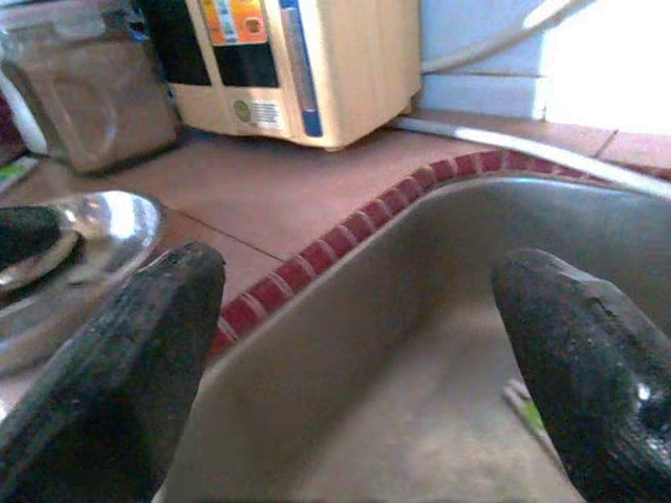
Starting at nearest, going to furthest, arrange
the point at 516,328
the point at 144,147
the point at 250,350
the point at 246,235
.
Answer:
the point at 516,328 → the point at 250,350 → the point at 246,235 → the point at 144,147

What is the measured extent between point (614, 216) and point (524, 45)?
165 mm

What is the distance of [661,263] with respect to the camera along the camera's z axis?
0.856 ft

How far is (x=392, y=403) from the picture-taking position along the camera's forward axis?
1.021 ft

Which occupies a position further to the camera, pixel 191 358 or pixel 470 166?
pixel 470 166

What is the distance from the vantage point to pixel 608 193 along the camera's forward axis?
0.26m

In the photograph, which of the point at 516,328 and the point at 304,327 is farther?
the point at 304,327

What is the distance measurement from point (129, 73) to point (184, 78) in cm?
4.8

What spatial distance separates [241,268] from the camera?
243 millimetres

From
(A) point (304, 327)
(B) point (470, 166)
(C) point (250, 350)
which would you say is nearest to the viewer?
(C) point (250, 350)

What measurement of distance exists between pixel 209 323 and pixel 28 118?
0.50m

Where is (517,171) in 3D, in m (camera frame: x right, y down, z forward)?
(0.132, -0.054, 0.300)

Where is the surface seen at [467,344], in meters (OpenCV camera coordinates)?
(0.108, 0.080, 0.339)

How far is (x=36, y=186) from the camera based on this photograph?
408mm

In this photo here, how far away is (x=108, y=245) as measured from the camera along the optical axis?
261mm

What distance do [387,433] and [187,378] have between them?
0.847 ft

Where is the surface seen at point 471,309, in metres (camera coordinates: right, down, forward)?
(0.112, 0.052, 0.342)

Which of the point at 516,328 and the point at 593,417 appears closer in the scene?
the point at 593,417

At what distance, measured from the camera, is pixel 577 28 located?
312 millimetres

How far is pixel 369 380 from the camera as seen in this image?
0.31 m

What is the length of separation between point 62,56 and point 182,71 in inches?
3.72

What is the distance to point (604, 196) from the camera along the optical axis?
26.6cm

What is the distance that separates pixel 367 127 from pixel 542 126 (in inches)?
5.86
